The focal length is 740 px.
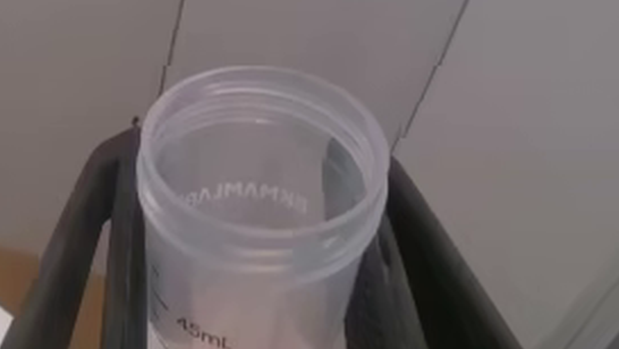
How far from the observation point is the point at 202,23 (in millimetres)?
1149

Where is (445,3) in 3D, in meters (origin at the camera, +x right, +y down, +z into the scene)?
(0.170, -0.221, 1.004)

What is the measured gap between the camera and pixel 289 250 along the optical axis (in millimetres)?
95

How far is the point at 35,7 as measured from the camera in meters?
1.179

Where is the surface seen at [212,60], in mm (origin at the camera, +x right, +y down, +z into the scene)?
(-159, -183, 1174)

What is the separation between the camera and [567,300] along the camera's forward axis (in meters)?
0.783

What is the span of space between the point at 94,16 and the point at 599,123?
77.9 centimetres

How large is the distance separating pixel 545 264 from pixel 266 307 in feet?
2.493

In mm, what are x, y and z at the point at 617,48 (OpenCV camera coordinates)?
(286, -119, 761)

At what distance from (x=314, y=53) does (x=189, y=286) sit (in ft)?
3.345

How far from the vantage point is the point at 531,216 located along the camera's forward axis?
33.41 inches

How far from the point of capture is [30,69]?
1236 mm

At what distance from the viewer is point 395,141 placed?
44.04 inches

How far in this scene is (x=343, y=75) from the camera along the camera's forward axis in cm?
110.2

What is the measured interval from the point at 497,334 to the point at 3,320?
0.411m

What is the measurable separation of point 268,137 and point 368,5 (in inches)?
37.44

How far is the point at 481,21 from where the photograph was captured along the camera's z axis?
37.87 inches

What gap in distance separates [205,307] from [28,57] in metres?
1.241
